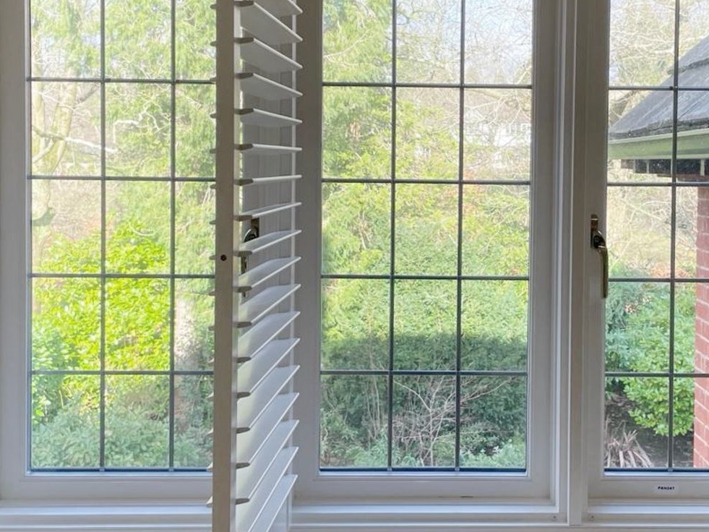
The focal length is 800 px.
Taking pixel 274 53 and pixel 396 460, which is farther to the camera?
pixel 396 460

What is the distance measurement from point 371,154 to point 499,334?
0.54m

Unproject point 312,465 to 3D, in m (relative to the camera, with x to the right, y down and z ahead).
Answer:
(-0.10, 0.48, 1.99)

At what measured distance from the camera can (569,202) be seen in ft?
6.02

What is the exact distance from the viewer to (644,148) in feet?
6.13

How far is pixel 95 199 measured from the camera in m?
2.01

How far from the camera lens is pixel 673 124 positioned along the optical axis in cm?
186

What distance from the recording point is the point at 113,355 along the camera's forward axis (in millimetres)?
2037

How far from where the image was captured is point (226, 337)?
1.30 meters

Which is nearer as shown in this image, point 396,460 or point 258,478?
point 258,478

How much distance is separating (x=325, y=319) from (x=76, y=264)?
2.02ft

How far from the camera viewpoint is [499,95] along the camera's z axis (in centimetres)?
189

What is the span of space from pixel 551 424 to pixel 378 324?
0.49m

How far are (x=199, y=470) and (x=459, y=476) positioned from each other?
64cm

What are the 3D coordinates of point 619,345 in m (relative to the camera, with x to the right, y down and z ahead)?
(0.66, 0.20, 1.92)

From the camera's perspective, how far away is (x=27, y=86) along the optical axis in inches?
78.6

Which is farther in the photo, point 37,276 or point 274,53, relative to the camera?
point 37,276

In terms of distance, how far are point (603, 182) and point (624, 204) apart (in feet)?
0.26

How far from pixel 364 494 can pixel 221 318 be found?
861 millimetres

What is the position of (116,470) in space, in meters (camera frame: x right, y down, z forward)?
(-0.57, 0.50, 2.05)

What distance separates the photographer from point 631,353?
1922mm
